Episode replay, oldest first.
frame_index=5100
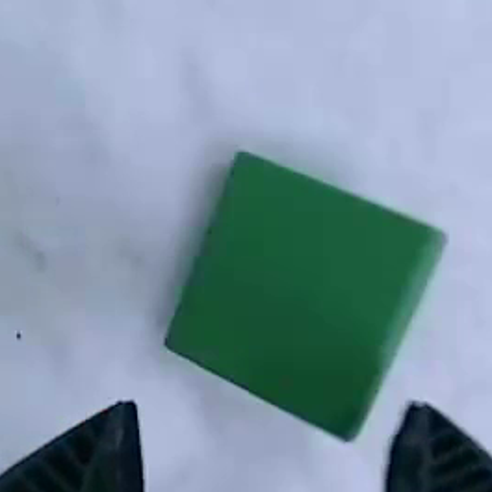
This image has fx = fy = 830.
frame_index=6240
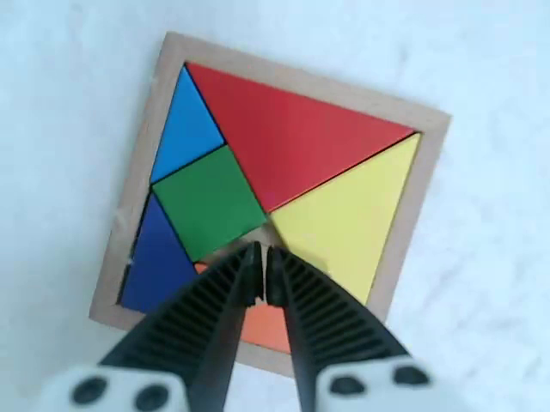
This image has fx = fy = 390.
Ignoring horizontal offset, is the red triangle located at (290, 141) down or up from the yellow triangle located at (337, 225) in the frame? Up.
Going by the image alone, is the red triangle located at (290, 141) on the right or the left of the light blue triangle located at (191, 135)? Right.
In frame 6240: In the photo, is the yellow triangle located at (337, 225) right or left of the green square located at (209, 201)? Right.
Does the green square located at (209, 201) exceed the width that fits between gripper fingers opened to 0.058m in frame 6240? No.
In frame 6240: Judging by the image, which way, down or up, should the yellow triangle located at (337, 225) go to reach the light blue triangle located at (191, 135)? Up.
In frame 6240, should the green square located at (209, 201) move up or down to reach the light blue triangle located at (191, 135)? Up.
